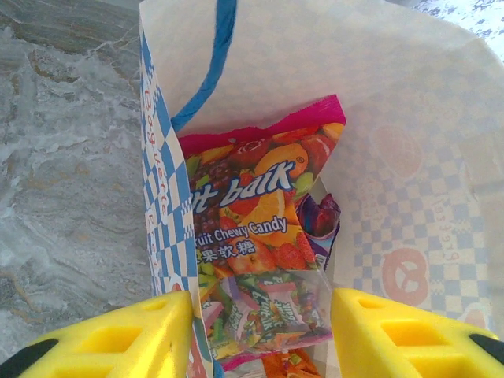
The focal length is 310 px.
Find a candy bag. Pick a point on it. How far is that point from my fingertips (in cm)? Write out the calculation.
Where the fingertips would meet: at (260, 305), depth ~ 9.3 cm
Candy bag: at (250, 173), depth ~ 25.4 cm
Forward = object depth - fingertip depth = 25.4 - 9.3 = 16.1 cm
Right of the fingertips ~ -0.5 cm
Down from the fingertips ~ -4.8 cm
Straight-line distance = sqrt(forward**2 + right**2 + down**2) = sqrt(16.1**2 + (-0.5)**2 + (-4.8)**2) = 16.8 cm
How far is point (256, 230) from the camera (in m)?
0.226
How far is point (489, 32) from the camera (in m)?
0.492
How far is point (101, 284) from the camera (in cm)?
31.7
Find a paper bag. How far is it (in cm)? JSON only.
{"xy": [413, 176], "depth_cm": 27.0}
